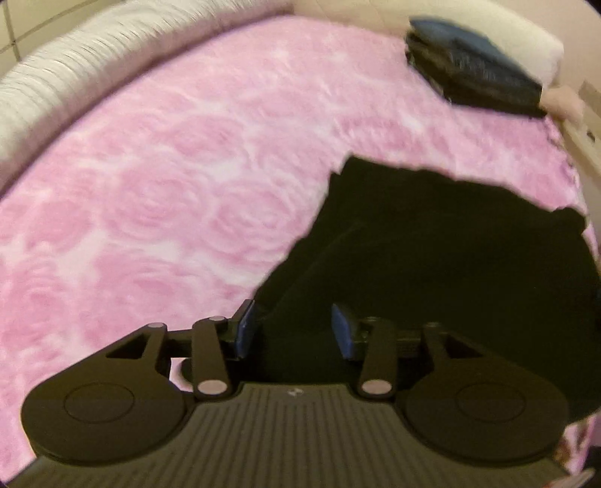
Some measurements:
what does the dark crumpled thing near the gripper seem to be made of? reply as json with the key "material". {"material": "fabric"}
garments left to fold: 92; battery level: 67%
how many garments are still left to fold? there are 92 garments left to fold.
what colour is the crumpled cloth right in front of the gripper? the crumpled cloth is black.
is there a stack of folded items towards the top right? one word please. yes
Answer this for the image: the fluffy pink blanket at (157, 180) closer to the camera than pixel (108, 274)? No.
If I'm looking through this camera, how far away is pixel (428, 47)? Approx. 43.2 centimetres.
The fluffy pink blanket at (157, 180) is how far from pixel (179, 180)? Approx. 3.0 centimetres.
